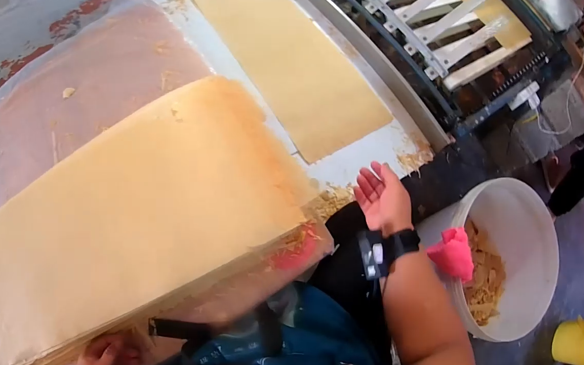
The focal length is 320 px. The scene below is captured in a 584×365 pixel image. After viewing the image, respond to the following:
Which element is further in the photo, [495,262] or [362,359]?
[495,262]

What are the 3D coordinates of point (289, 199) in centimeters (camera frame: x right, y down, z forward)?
(-0.3, 2.4, 44.6)

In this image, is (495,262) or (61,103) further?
(495,262)

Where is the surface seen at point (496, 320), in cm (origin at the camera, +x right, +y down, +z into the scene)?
(68.1, 43.1, 79.9)

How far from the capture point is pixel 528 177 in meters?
1.17

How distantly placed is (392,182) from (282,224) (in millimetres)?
199

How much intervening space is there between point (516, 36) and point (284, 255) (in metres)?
1.07

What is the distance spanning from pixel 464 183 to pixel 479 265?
1.334ft

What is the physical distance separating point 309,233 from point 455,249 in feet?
1.21

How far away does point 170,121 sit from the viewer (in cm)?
45.1

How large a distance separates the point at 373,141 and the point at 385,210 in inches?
12.47

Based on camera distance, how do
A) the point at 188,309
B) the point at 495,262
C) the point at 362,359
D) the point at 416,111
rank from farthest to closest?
the point at 495,262 → the point at 416,111 → the point at 188,309 → the point at 362,359

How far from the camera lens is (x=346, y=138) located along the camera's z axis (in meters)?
0.75

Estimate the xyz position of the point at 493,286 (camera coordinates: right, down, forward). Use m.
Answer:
(0.731, 0.356, 0.912)

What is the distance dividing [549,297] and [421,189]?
0.64 metres

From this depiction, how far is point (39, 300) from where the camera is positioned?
339mm

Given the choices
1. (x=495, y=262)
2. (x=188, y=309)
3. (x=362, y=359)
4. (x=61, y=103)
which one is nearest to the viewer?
(x=362, y=359)

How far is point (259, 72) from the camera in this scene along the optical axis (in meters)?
0.78

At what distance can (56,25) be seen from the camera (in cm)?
101.1

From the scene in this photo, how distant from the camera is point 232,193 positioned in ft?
1.37

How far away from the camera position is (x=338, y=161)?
737mm

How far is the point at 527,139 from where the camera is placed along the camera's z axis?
3.231 feet

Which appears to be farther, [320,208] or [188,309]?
[320,208]
